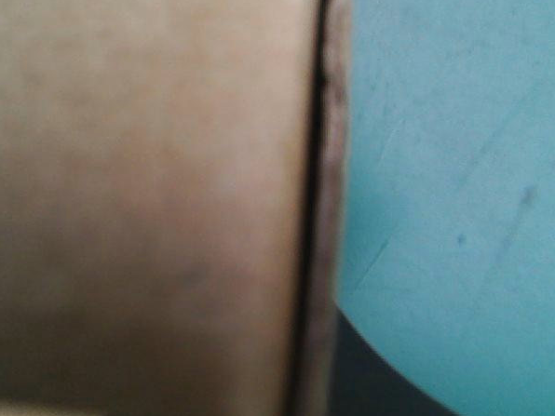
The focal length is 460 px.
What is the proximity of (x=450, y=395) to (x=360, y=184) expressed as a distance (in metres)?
0.12

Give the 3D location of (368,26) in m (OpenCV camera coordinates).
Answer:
(0.044, -0.089, 0.221)

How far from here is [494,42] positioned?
0.711ft

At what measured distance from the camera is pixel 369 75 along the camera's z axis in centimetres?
22.4

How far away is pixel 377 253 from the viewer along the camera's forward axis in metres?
0.24

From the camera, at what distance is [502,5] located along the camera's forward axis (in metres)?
0.21

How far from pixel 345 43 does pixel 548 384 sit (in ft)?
0.66

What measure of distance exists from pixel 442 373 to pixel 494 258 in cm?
6.5

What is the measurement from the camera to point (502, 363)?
239 millimetres

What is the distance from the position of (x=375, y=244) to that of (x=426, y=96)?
0.255 ft

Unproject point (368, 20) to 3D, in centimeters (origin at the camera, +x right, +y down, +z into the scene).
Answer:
(4.4, -9.1, 22.0)

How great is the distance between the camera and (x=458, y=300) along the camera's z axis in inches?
9.31

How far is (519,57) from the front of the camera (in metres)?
0.22

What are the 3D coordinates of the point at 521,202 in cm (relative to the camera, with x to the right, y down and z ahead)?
(11.9, -0.3, 22.6)

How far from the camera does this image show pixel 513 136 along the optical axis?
22.2cm

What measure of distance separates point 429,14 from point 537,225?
0.12 m

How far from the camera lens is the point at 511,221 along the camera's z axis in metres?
0.23

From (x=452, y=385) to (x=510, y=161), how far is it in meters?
0.12
